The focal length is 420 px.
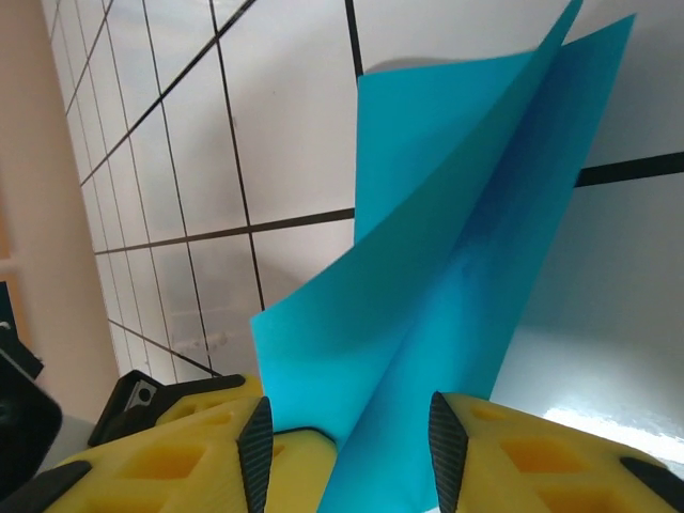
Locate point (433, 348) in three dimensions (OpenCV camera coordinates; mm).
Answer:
(28, 27, 129)

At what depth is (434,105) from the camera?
0.123m

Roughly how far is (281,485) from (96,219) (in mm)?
554

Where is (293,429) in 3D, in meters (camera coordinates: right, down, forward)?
(-0.015, 0.053, 0.132)

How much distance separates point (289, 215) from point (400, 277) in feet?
0.349

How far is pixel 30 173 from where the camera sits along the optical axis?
607mm

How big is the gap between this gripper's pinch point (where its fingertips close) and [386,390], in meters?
0.052

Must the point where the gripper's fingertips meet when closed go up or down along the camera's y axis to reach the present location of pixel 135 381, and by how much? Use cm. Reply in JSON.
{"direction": "down", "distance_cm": 2.0}

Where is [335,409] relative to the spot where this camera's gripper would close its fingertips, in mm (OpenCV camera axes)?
(-4, 11, 35)

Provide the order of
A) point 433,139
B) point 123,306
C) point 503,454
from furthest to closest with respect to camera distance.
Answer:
point 123,306, point 433,139, point 503,454

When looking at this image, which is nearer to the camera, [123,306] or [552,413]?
[552,413]

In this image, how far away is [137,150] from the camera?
1.179 feet

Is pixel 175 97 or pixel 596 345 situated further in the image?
pixel 175 97

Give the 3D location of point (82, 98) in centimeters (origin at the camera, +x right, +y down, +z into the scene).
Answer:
(-30.6, -19.2, 49.3)

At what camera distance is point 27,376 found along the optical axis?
141 mm

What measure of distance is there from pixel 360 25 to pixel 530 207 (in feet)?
0.277

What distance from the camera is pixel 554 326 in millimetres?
108

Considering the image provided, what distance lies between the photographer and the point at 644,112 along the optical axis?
0.085m

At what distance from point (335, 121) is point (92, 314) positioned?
24.94 inches

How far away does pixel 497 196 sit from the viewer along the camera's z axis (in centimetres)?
11.0

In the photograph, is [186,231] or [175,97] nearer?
[175,97]

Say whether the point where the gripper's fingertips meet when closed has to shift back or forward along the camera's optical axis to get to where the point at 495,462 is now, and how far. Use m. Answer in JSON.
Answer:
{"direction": "back", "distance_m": 0.031}

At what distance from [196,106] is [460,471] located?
244 mm

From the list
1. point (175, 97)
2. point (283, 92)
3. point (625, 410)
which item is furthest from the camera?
point (175, 97)

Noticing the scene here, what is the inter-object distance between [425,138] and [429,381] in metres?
0.075

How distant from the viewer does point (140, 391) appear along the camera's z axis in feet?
0.620

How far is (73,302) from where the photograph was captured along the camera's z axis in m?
0.633
